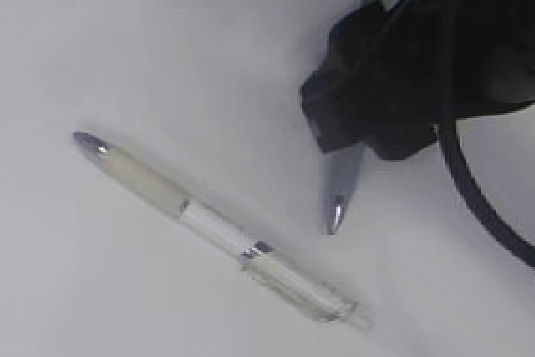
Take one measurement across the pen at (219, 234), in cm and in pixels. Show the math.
Physical span ≈ 14.6 cm
Edges: (73, 138), (363, 329)
Span in the image = √((363 - 73)² + (329 - 138)²) = 347 px
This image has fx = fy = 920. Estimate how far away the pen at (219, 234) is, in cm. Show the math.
Distance from the camera = focal length × physical span / span in the image = 920 × 14.6 / 347 = 38.7 cm
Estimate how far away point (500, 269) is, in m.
0.41
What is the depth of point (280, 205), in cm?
39.4
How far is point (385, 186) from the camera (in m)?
0.40
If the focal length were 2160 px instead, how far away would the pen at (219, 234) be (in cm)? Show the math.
Distance from the camera = focal length × physical span / span in the image = 2160 × 14.6 / 347 = 90.9 cm
